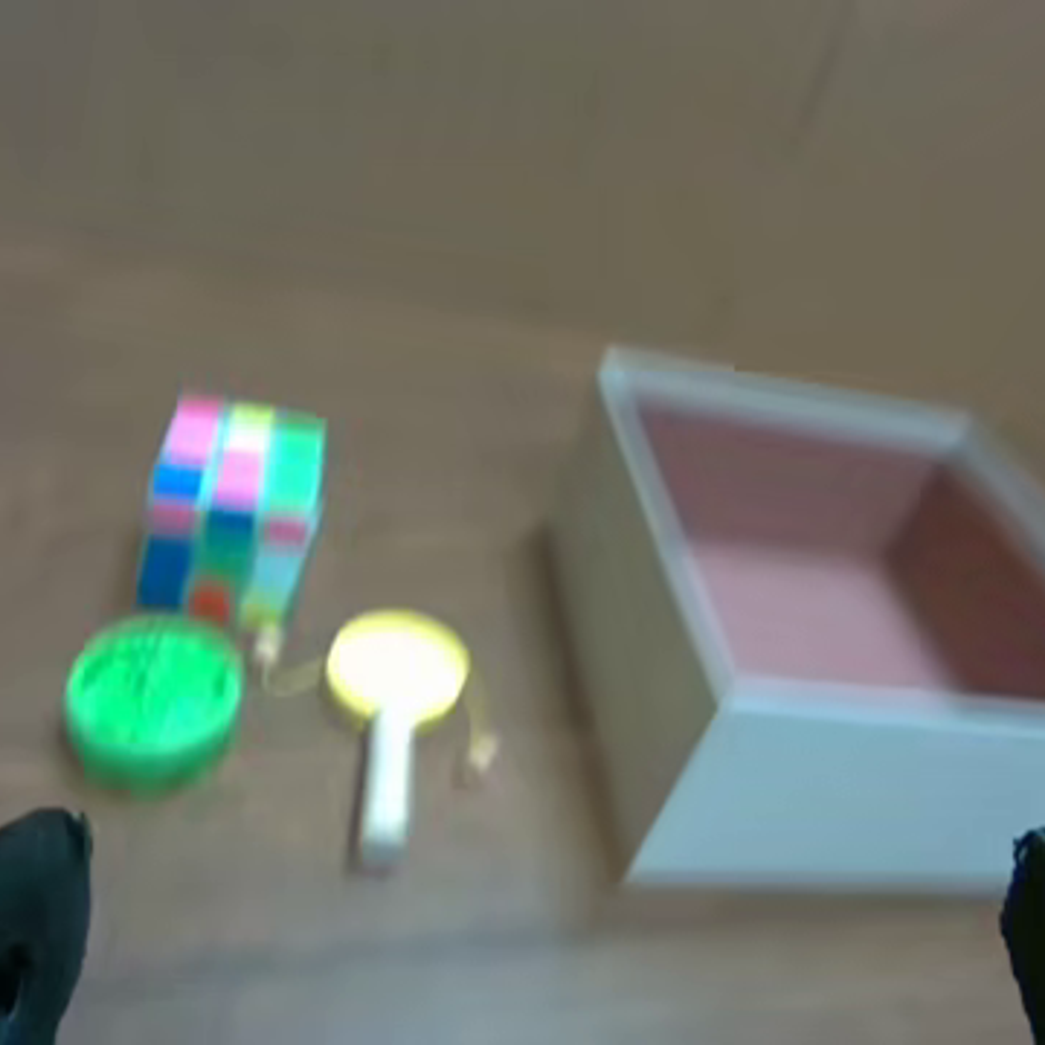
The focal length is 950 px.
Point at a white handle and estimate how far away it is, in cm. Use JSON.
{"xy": [390, 730], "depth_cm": 32.5}
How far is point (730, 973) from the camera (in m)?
0.301
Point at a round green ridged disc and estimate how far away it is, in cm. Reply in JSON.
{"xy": [158, 680], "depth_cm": 30.1}
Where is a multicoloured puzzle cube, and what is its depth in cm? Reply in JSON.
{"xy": [236, 483], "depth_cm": 33.5}
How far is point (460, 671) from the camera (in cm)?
37.3
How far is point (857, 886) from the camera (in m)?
0.342
